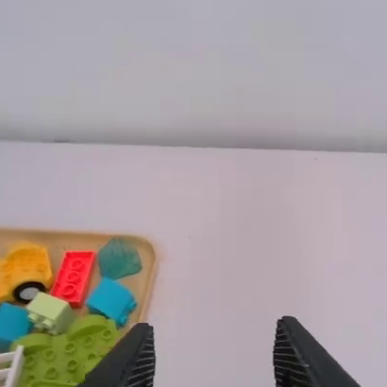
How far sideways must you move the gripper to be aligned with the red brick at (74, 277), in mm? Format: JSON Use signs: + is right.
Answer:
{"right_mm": -141}
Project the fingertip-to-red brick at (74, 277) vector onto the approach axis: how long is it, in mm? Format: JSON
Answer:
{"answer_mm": 232}
